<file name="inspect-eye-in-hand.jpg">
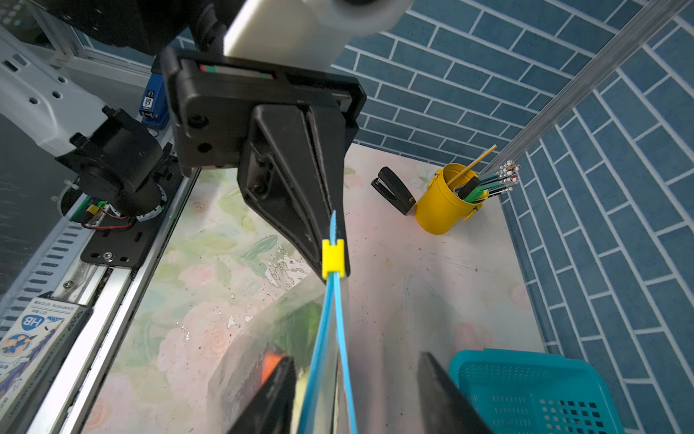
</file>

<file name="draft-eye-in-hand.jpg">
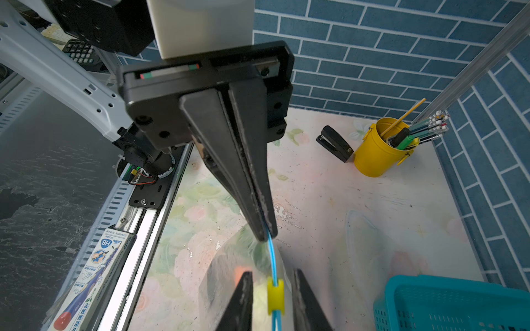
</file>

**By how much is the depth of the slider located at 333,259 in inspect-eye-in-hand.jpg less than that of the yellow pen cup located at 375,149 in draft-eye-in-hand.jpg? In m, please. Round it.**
0.34

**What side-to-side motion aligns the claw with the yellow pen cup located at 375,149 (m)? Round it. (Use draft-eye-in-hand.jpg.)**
right 0.25

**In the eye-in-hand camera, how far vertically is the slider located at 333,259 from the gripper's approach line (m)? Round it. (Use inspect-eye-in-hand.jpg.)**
up 0.03

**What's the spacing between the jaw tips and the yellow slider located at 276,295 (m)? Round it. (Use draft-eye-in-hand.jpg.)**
0.01

